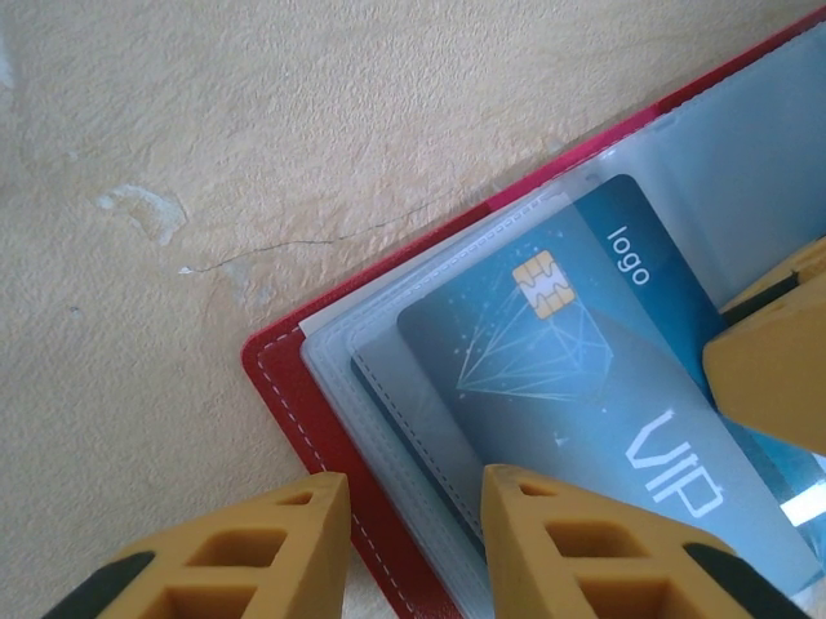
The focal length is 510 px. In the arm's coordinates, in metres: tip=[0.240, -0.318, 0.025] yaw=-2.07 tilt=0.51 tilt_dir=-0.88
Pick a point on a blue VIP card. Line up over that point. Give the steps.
Blue VIP card: pixel (558, 348)
Going straight down, the gripper lands at: (410, 486)
Offset right in the picture ≈ 0.028 m
Offset up in the picture ≈ 0.026 m
Picture right, in the arm's axes = (cos(yaw), sin(yaw)) = (cos(-2.07), sin(-2.07)) = (-0.479, -0.878)
Picture up, in the arm's axes = (-sin(yaw), cos(yaw)) = (0.878, -0.479)
Move = offset right × picture right + offset up × picture up = 0.028 × (-0.479, -0.878) + 0.026 × (0.878, -0.479) = (0.009, -0.037) m
New position = tip + move = (0.240, -0.318) + (0.009, -0.037) = (0.249, -0.355) m
Distance to move = √(0.009² + (-0.037)²) = 0.038 m
Lined up before moving (within 0.02 m)? 0.038 ≥ 0.02, so no
